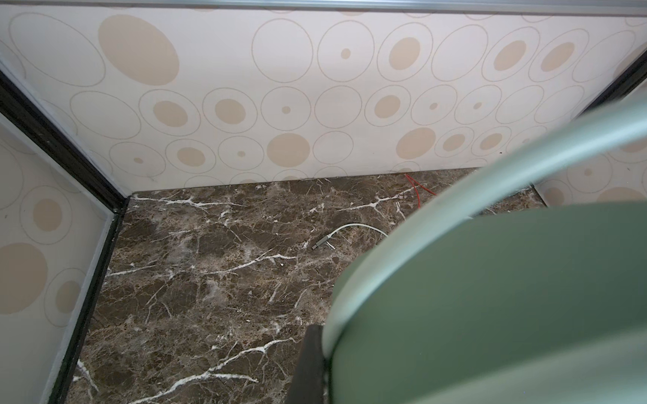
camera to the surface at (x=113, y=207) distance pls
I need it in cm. About 63.3 centimeters.
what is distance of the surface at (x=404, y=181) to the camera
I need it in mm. I'd say 713 millimeters.
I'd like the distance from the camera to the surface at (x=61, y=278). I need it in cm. Close to 50.6 centimeters.
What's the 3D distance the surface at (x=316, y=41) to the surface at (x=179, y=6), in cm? That's roughly 20.5 centimeters.
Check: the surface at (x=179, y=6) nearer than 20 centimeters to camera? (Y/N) N
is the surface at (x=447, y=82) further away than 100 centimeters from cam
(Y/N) N
